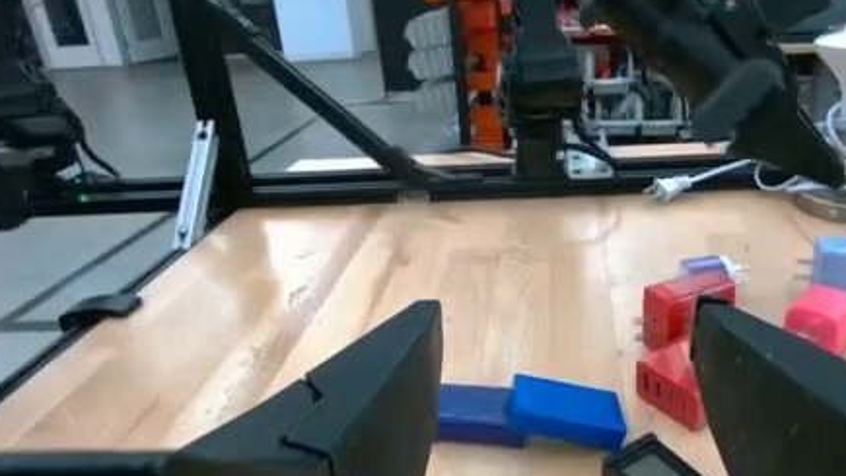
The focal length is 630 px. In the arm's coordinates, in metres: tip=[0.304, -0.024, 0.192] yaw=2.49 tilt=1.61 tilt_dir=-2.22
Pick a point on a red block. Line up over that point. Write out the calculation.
Red block: at (823, 313)
Spot straight below the gripper: below the picture
Gap right in the picture ≈ 0.183 m
Gap up in the picture ≈ 0.258 m
Picture right, in the arm's axes = (cos(yaw), sin(yaw)) = (cos(2.49), sin(2.49)) = (-0.795, 0.606)
Picture up, in the arm's axes = (-sin(yaw), cos(yaw)) = (-0.606, -0.795)
Move = gap right × picture right + gap up × picture up = 0.183 × (-0.795, 0.606) + 0.258 × (-0.606, -0.795) = (-0.302, -0.094) m
New position = tip + move = (0.304, -0.024) + (-0.302, -0.094) = (0.002, -0.118) m
Distance to move = √((-0.302)² + (-0.094)²) = 0.316 m
Lined up before moving (within 0.02 m)? 0.316 ≥ 0.02, so no
